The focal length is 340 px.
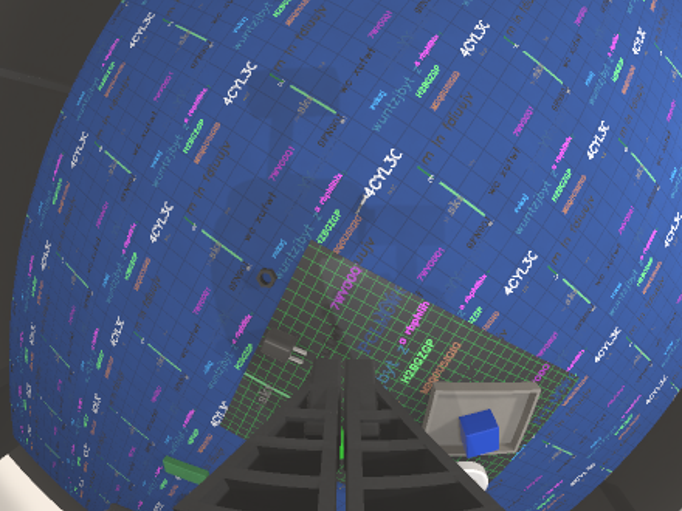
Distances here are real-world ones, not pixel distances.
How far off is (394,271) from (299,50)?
10.40 inches

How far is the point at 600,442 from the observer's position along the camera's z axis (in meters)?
0.378

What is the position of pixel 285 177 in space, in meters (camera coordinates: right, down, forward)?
(-0.059, -0.082, 0.347)

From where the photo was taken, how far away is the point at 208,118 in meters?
0.342

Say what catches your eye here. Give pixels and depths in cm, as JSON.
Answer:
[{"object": "plug", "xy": [281, 346], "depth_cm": 34.6}, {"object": "cube", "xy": [479, 432], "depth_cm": 33.6}, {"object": "block", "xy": [185, 469], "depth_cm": 43.2}, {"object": "nut", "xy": [261, 277], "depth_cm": 36.5}, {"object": "tray", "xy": [459, 406], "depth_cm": 37.5}]

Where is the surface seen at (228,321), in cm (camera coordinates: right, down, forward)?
(-13.4, 8.0, 38.5)

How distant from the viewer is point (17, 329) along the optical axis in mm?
451

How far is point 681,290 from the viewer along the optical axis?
12.66 inches

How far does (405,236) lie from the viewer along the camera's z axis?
0.347 metres

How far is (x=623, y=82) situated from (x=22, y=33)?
10.132ft

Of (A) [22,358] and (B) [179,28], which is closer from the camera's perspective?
(B) [179,28]

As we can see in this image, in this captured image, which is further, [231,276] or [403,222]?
[231,276]

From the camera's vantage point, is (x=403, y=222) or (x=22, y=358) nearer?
(x=403, y=222)

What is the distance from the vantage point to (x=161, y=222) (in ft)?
1.217

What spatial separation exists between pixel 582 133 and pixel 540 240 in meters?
0.140

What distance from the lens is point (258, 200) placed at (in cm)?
35.5

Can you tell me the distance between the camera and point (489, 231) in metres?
0.338

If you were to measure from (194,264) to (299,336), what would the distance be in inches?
5.94
